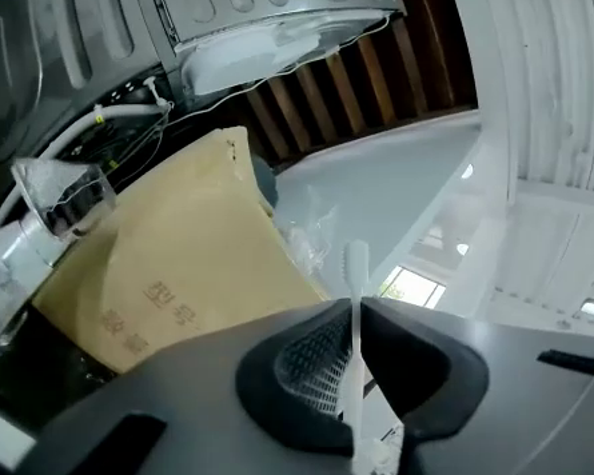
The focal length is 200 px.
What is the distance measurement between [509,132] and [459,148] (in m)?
0.426

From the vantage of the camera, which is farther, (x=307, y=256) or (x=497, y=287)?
(x=497, y=287)

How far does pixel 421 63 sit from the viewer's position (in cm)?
95.0

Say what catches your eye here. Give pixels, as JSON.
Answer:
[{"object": "toothbrush", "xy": [354, 286]}]

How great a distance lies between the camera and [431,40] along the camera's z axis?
76.2 cm

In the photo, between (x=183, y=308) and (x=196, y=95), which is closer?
(x=183, y=308)

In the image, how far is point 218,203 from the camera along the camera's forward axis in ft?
0.619

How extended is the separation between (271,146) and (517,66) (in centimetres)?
217.1

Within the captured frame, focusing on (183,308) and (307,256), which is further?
(307,256)

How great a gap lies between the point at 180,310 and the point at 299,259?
206 mm

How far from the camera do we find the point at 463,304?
1079 mm

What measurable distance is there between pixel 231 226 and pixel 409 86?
1626 millimetres

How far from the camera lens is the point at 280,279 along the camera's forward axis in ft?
0.746

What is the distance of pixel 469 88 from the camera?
88.0 cm

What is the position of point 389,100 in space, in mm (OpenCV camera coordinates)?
(689, -1086, 1252)

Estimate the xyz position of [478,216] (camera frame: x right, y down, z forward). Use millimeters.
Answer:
(1679, -138, 1404)

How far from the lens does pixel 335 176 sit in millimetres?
1466

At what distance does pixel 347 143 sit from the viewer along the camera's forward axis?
1812 millimetres
